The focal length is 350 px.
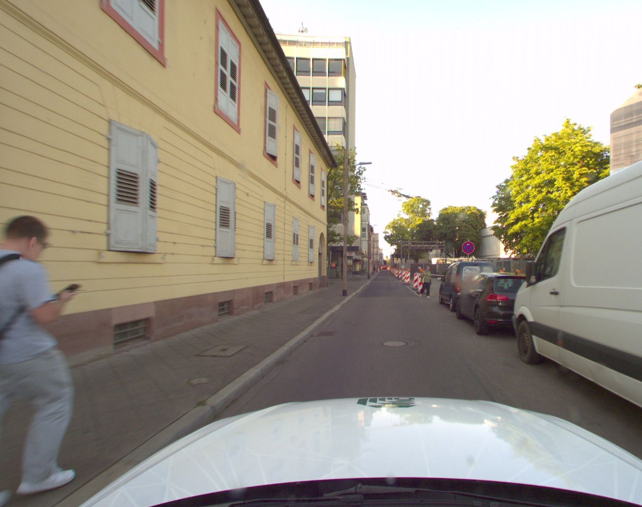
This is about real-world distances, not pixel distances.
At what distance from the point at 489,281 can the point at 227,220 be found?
283 inches

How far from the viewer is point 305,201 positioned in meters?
19.0

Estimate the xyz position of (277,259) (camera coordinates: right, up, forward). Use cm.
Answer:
(-162, -26, 1444)

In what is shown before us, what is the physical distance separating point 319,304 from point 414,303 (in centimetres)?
409

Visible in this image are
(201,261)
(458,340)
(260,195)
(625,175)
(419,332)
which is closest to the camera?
(625,175)

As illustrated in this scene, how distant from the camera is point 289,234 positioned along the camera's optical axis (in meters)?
16.1

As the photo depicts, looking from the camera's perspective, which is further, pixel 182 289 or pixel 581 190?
pixel 182 289

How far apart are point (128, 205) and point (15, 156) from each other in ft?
5.54

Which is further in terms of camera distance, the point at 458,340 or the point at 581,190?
the point at 458,340

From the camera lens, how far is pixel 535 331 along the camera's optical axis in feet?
15.6

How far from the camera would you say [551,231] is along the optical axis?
15.0 feet

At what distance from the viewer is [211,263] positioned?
933 centimetres

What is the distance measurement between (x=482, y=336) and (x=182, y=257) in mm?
6664

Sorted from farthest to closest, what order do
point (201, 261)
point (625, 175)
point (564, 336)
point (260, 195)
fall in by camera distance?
1. point (260, 195)
2. point (201, 261)
3. point (564, 336)
4. point (625, 175)

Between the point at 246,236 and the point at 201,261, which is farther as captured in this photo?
the point at 246,236

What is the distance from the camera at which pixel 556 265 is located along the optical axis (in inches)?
160

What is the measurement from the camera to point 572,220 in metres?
3.94

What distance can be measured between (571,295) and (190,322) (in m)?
7.47

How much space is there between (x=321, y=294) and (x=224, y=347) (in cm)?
1234

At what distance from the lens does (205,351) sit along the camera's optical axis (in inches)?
250

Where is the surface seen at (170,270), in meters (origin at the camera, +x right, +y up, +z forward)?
(-2.94, -0.34, 7.67)

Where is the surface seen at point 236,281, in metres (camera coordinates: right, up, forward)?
(-2.36, -0.81, 10.66)

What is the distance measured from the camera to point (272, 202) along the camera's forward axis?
13.9 m
